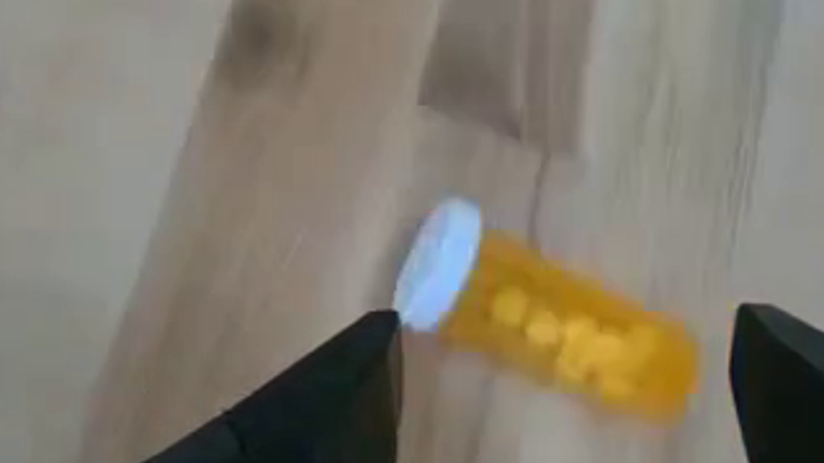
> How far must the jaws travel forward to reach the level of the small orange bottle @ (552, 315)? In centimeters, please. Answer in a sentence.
Along the gripper's pointing direction, the small orange bottle @ (552, 315) lies ahead of the fingertips by 6.7 centimeters.
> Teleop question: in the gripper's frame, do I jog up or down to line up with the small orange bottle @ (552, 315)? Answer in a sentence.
To aim directly at the small orange bottle @ (552, 315), the end effector must shift, in its own frame, down.
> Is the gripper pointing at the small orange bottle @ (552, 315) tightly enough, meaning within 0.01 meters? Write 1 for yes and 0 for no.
0
